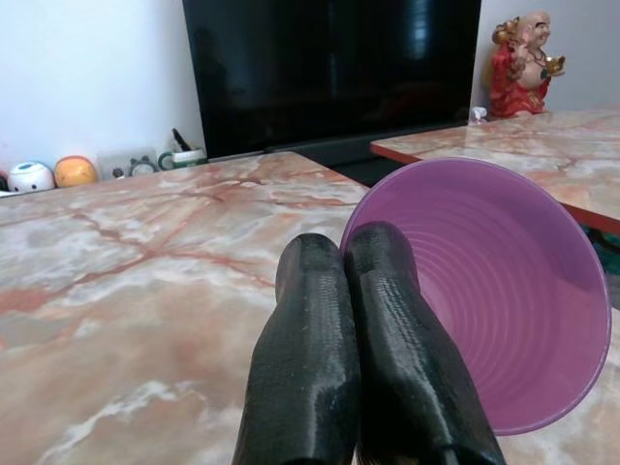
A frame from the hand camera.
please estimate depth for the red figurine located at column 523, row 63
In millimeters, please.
Around 1471 mm.
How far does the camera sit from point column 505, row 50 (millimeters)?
Around 1493 mm.
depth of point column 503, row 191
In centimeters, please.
Around 12.5 cm.
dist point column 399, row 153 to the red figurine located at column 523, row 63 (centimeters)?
Around 104.9 cm.
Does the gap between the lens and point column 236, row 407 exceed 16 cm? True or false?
True.
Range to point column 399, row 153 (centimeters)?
Around 77.7 cm.
